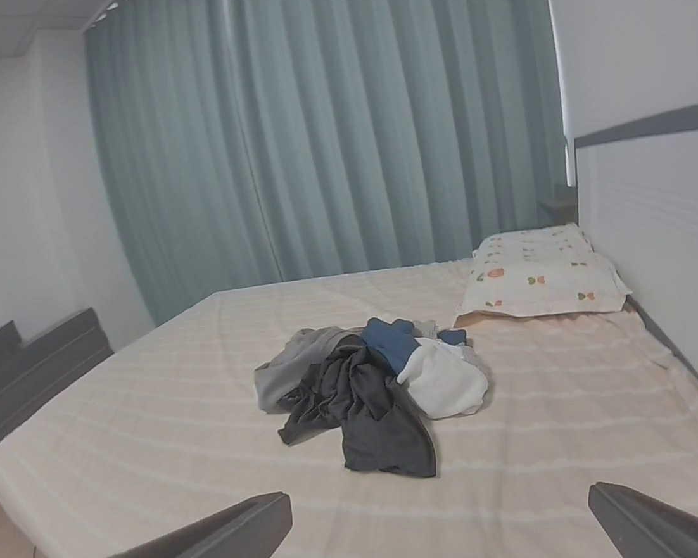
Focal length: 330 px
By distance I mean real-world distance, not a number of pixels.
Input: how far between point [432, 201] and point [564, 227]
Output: About 71.7 cm.
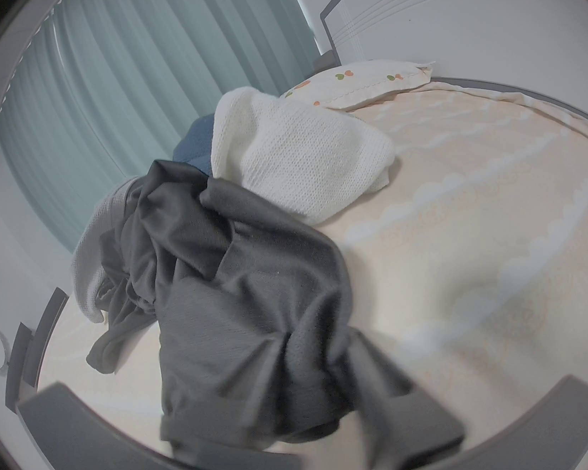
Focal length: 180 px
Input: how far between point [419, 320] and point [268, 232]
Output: About 12.4 cm.
